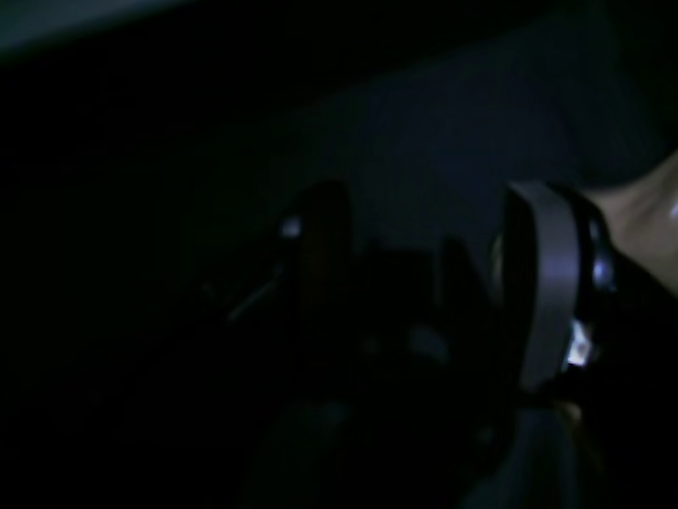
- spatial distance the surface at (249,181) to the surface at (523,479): 277mm
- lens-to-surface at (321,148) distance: 378mm
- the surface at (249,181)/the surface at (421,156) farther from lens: The surface at (249,181)
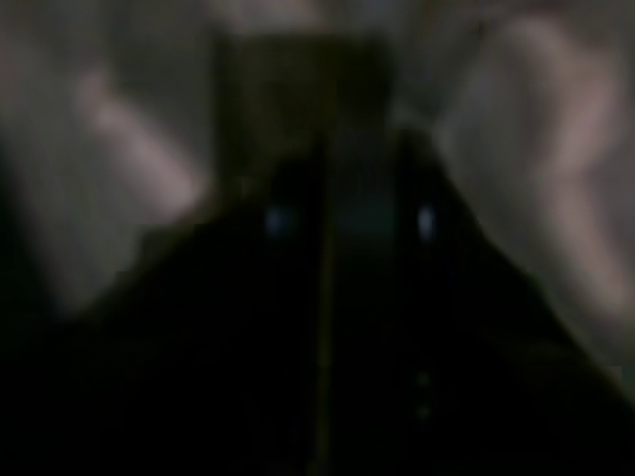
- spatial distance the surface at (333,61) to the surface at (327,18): 9mm
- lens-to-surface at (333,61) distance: 157mm
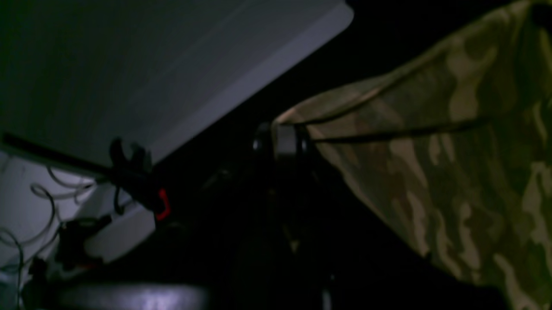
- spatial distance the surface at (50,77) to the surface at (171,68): 175mm
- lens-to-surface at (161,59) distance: 386mm
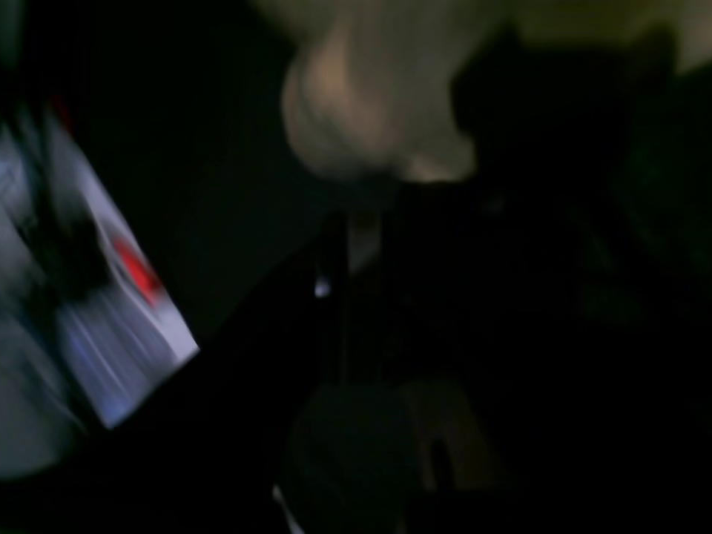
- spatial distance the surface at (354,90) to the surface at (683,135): 115mm
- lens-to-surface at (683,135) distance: 99mm
